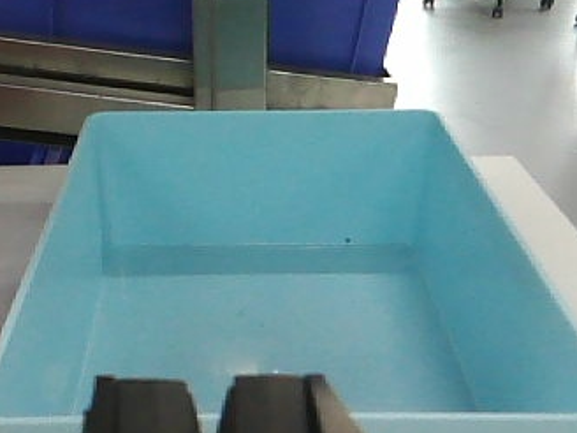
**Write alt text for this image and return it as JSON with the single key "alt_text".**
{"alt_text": "View from above a robot gripper looking into an empty light blue plastic bin, with a metal frame and dark blue objects behind it."}

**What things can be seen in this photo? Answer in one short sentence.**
An open plastic bin on a pale surface, two dark gripper fingers, a metal frame with dark blue objects behind it, and some caster wheels on a grey floor.

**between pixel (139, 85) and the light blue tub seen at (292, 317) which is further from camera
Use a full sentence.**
Between pixel (139, 85) and the light blue tub seen at (292, 317), the more distant from the lens is pixel (139, 85).

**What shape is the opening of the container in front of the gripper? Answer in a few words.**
Rectangular with rounded corners

